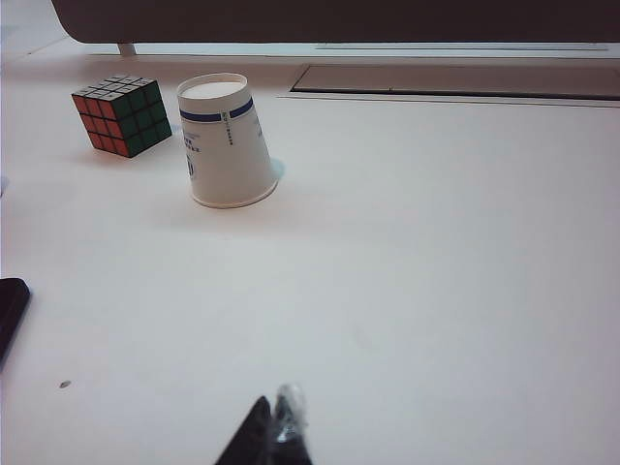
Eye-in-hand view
- How far in front of the end effector tip, along its axis, is the black phone at (x=11, y=310)?
Options: 14 cm | 8 cm | 5 cm
- 14 cm
- Align with the black phone at (x=11, y=310): left or right?
Options: right | left
- left
